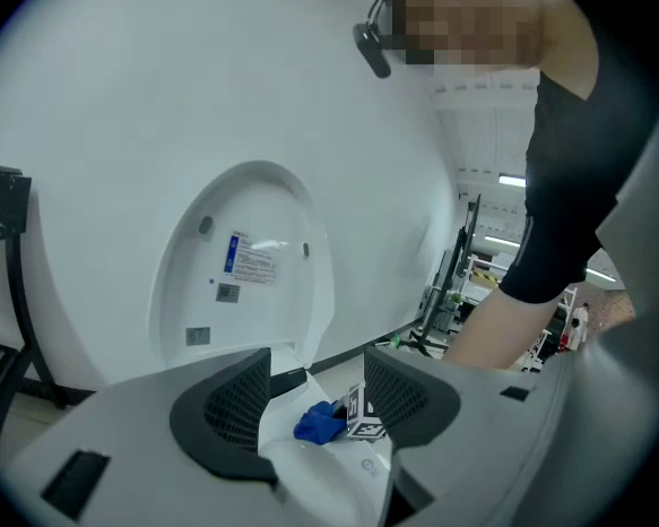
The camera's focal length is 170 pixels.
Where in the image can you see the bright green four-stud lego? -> I can't answer that: there isn't a bright green four-stud lego in the photo.
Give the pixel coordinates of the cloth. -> [320, 422]
